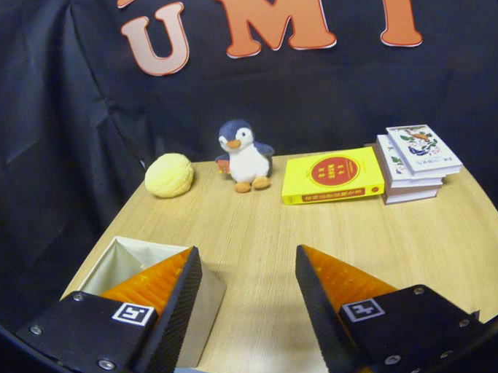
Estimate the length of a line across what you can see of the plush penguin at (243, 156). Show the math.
Actual span ≈ 13.7 cm
Endpoints: (224, 154), (271, 159)
Span in pixels = √((271 − 224)² + (159 − 154)²) = 47 px
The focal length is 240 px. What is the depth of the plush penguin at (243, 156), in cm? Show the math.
Depth = focal length × actual span / span in pixels = 240 × 13.7 / 47 = 70.0 cm
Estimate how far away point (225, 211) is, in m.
0.64
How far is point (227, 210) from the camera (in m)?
0.64
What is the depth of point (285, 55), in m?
0.70
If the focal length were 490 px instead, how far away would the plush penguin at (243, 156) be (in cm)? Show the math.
Depth = focal length × actual span / span in pixels = 490 × 13.7 / 47 = 142.8 cm
